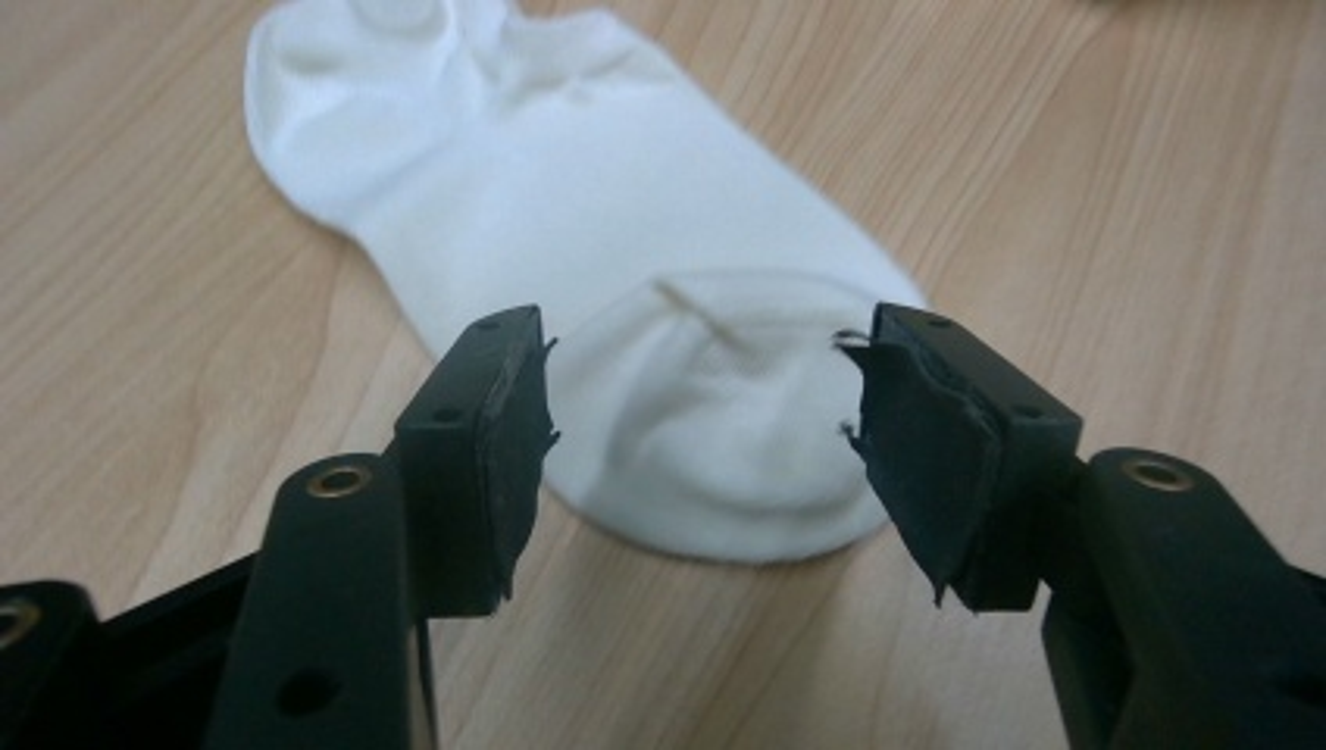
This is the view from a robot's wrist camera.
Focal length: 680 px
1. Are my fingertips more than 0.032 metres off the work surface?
no
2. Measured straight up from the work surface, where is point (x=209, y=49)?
approx. 0.000 metres
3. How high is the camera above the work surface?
approx. 0.118 metres
